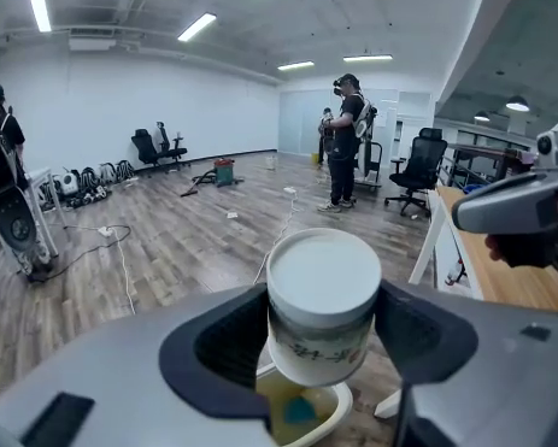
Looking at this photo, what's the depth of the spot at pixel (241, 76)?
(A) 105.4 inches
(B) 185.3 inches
B
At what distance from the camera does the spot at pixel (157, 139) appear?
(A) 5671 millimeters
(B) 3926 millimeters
B
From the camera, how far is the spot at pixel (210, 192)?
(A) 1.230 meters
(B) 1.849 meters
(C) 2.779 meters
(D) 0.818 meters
C
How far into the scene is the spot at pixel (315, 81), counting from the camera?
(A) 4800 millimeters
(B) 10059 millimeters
A
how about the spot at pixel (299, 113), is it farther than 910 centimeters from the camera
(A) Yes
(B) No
B
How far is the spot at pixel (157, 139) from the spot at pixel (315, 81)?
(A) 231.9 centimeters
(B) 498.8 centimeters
B
